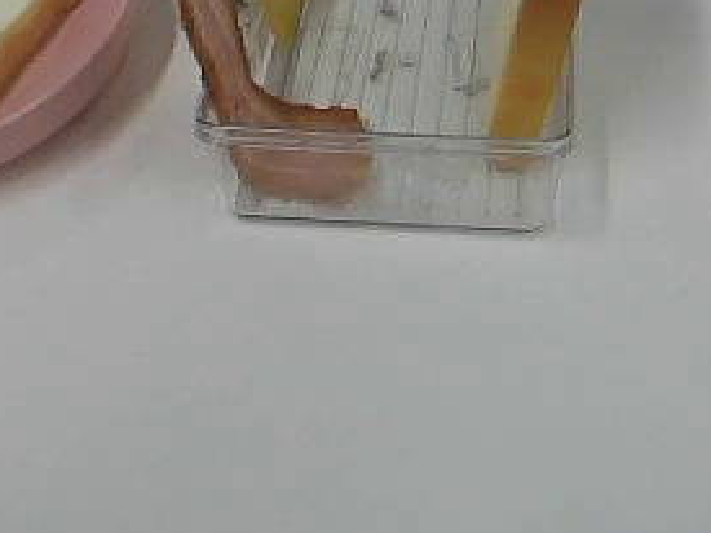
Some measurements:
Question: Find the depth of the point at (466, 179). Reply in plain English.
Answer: The distance from the camera to the point at (466, 179) is 45.9 cm.

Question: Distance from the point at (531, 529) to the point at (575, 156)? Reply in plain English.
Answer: The distance of the point at (575, 156) from the point at (531, 529) is about 16.6 cm.

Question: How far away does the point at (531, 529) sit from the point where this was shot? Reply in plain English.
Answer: The distance from the camera to the point at (531, 529) is 39.6 cm.

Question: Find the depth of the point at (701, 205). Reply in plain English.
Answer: From the viewpoint of this photo, the point at (701, 205) is 48.2 cm away.

